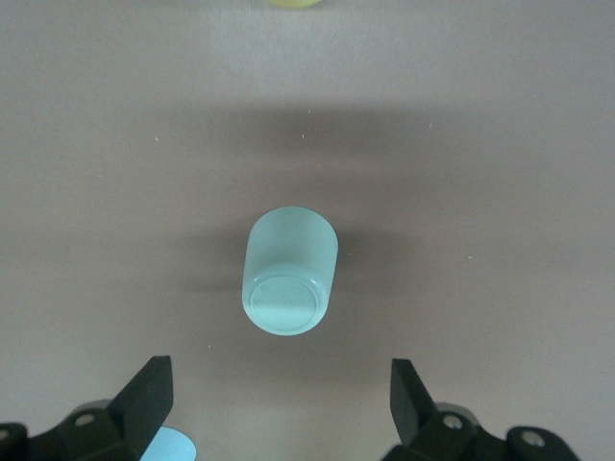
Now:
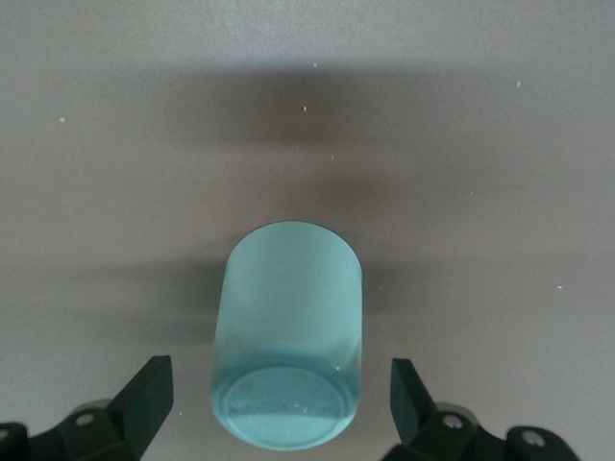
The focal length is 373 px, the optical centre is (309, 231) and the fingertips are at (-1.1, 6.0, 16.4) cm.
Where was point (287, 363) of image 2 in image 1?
[287, 274]
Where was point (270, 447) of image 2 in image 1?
[275, 332]
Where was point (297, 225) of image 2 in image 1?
[296, 208]
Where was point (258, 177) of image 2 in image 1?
[274, 177]
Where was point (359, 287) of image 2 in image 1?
[336, 250]
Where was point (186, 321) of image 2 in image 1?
[220, 272]
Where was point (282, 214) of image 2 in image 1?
[287, 202]
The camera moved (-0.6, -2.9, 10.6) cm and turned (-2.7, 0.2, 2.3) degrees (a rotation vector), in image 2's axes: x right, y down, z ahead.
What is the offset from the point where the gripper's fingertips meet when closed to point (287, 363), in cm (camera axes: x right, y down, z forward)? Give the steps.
Match in image 1: (287, 274)
Lens distortion: small
Without the rotation = (287, 274) rotated by (2.7, -0.2, -2.3) degrees = (287, 257)
Shift in y = 257 - 363 = -106 px
Pixels from centre = 257 - 231 = 26 px
Depth = (focal length · move down - pixels from centre · move ahead) / shift = (373 · (-2.9) - 26 · 10.6) / (-106) = (-1081.7 - 275.6) / (-106) = -1357.3 / (-106) = 12.8 cm
Right of the camera = (x - centre x) · depth / focal length = (287 - 309) · 12.8 / 373 = -0.8 cm
Down from the camera = (y - centre y) · depth / focal length = (363 - 231) · 12.8 / 373 = 4.5 cm
From the fingertips = (right, down, depth) - fingertips = (-0.8, 4.5, 12.8) - (-1.1, 6.0, 16.4) = (0.3, -1.5, -3.6) cm
Between the fingers? no
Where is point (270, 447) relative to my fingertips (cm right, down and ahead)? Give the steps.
Match in image 1: (275, 332)
Lens distortion: small
Without the rotation = (275, 332) rotated by (2.7, -0.2, -2.3) degrees = (278, 315)
Shift in y = 315 - 447 = -132 px
Pixels from centre = 315 - 231 = 84 px
Depth = (focal length · move down - pixels from centre · move ahead) / shift = (373 · (-2.9) - 84 · 10.6) / (-132) = (-1081.7 - 890.4) / (-132) = -1972.1 / (-132) = 14.9 cm
Right of the camera = (x - centre x) · depth / focal length = (270 - 309) · 14.9 / 373 = -1.6 cm
Down from the camera = (y - centre y) · depth / focal length = (447 - 231) · 14.9 / 373 = 8.6 cm
From the fingertips = (right, down, depth) - fingertips = (-1.6, 8.6, 14.9) - (-1.1, 6.0, 16.4) = (-0.5, 2.6, -1.5) cm
Between the fingers? no
